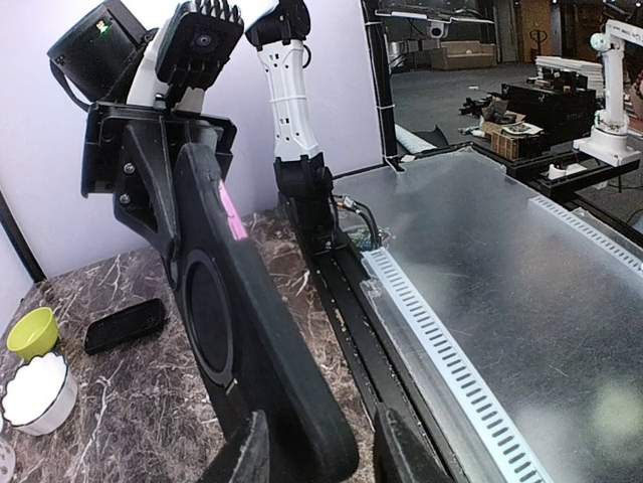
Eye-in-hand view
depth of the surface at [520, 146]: 257.2cm
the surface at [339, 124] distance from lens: 78.0cm
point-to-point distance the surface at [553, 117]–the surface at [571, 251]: 313.2cm
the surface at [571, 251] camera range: 44.6cm
